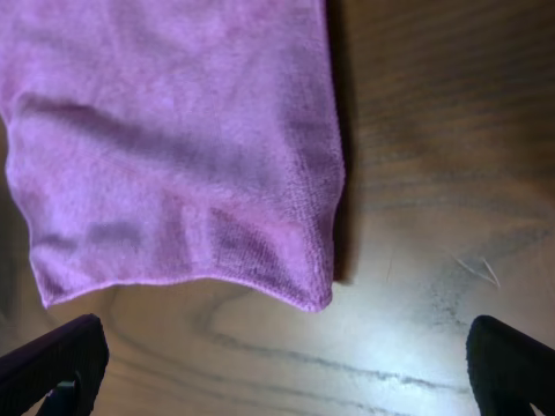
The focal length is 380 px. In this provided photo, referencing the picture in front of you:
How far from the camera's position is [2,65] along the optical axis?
0.292 metres

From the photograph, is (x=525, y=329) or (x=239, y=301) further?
(x=239, y=301)

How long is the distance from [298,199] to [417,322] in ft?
0.244

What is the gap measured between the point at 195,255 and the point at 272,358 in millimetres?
70

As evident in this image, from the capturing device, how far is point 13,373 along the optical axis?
0.065 meters

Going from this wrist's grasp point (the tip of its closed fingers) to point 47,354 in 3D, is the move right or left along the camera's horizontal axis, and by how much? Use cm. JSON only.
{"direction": "left", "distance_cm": 4.6}

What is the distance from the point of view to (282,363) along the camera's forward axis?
0.200 m

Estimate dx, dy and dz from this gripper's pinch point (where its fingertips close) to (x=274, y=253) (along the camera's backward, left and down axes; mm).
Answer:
(-90, 2, -12)

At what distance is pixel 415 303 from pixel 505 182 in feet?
0.200

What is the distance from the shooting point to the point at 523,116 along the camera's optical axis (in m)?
0.133

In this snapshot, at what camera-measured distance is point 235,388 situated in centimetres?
22.0

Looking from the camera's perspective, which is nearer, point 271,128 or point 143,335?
point 271,128

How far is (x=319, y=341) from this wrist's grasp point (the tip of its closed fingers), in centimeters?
10.0

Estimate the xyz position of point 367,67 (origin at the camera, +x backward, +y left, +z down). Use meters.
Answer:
(-0.160, -0.039, -0.060)

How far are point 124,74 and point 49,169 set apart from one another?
10.5cm

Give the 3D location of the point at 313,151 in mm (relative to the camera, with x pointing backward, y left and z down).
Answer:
(-156, -15, -23)

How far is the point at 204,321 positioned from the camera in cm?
22.7

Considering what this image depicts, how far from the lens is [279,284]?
0.582 feet

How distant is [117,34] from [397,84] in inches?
6.96

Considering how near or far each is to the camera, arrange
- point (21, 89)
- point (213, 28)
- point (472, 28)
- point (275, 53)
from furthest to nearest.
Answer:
point (21, 89) > point (213, 28) > point (275, 53) > point (472, 28)

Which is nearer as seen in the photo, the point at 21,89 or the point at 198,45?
the point at 198,45

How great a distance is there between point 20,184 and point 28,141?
0.039m

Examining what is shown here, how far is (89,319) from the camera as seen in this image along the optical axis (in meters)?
0.090

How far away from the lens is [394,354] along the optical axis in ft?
0.549

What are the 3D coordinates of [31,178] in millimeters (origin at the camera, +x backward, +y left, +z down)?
(-292, 192, -23)

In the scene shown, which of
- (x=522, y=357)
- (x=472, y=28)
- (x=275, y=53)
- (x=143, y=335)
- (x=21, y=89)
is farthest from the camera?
(x=21, y=89)

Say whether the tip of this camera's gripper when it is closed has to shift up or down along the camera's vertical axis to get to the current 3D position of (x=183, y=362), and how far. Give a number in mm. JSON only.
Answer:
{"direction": "down", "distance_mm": 64}
